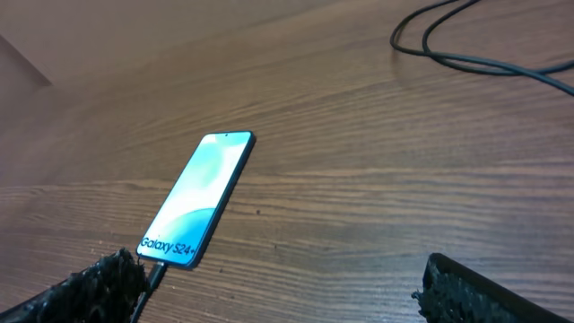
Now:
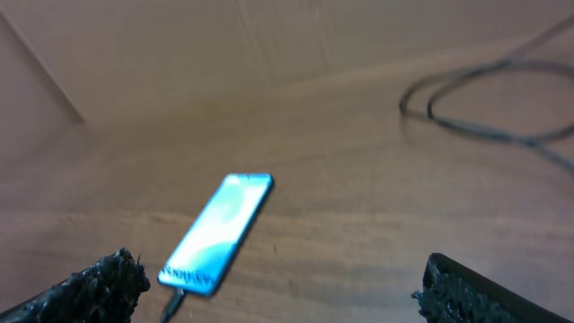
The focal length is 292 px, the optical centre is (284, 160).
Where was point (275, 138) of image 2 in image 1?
[254, 87]
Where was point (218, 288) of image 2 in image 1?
[199, 257]
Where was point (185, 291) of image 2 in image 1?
[165, 262]
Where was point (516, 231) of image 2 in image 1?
[520, 178]
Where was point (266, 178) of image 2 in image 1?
[246, 135]
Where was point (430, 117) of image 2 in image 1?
[425, 53]
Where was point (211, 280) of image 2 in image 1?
[191, 250]
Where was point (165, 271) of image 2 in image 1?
[143, 242]
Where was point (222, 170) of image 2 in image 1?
[201, 127]
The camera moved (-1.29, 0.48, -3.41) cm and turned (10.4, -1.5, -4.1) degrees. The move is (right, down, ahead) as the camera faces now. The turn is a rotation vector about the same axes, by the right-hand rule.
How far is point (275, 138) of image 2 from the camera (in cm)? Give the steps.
Same point in image 1: (254, 87)
Lens distortion: small
Corrected for the turn = (254, 87) rotated by (-10.4, 1.5, 4.1) degrees = (266, 140)
Disparity in x = 266 - 275 = -9 px, too small to triangulate
Depth ≈ 45.5 cm
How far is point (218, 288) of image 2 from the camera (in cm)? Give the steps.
Same point in image 1: (199, 257)
Lens distortion: small
Corrected for the turn = (199, 257) rotated by (-10.4, 1.5, 4.1) degrees = (192, 312)
Disparity in x = 192 - 218 = -26 px
Pixels from centre = 192 - 284 = -92 px
Depth = (focal length × move right - pixels from centre × move ahead) / disparity = (292 × (-1.29) - (-92) × (-3.41)) / (-26) = (-376.68 - 313.72) / (-26) = -690.4 / (-26) = 26.6 cm
